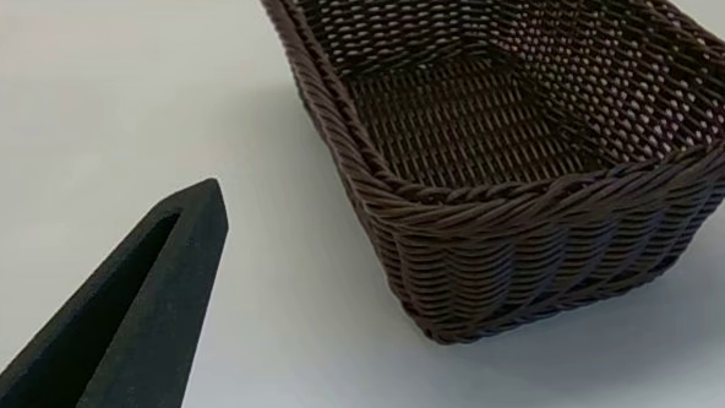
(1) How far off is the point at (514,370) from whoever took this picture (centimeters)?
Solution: Around 32.9 centimeters.
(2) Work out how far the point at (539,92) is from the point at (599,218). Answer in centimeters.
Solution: Around 21.4 centimeters.
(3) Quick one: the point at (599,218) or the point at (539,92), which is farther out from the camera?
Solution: The point at (539,92).
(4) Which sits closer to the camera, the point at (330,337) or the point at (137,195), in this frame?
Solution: The point at (330,337).
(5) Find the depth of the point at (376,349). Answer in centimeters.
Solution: Around 34.7 centimeters.
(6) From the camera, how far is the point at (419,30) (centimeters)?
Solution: Around 53.4 centimeters.
